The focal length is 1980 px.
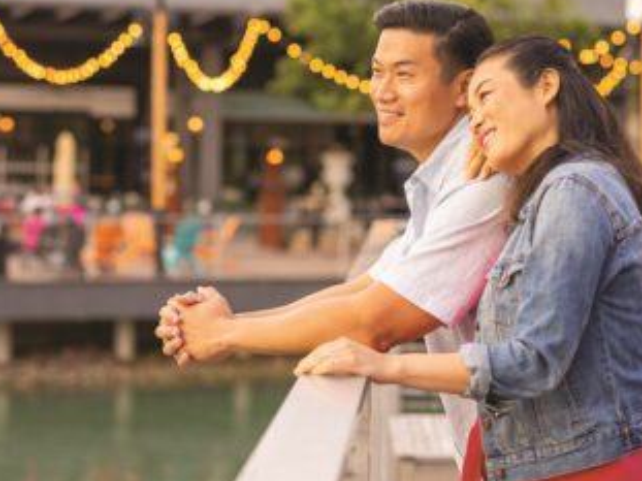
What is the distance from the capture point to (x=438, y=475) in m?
8.89

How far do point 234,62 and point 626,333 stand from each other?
2898cm

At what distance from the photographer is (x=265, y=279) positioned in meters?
24.7

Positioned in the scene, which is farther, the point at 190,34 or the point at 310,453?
the point at 190,34

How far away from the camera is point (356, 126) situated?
40.4 metres

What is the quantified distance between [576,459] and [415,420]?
5.17 m

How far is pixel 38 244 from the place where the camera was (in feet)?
83.3

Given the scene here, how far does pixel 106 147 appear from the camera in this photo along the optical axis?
38.8m

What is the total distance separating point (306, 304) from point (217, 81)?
94.1 feet

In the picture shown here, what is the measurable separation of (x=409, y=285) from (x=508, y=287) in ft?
0.80

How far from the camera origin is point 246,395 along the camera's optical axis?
23.7m

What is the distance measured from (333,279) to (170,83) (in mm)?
13058

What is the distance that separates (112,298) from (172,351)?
2117 cm

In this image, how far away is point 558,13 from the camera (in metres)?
32.7

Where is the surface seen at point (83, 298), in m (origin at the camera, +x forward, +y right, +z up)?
(24.30, -2.92, -0.71)

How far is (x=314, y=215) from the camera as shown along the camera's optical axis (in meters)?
32.7

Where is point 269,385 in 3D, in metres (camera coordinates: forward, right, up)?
(24.58, -0.64, -1.79)

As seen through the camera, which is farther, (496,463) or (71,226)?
(71,226)

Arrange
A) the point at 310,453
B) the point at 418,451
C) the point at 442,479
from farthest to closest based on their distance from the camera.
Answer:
the point at 442,479 > the point at 418,451 > the point at 310,453

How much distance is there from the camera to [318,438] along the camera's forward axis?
233cm

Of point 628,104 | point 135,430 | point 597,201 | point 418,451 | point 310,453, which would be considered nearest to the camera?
point 310,453

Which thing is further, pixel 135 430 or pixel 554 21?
pixel 554 21

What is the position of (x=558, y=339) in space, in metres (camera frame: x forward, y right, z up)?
(2.78, 0.33, -0.14)
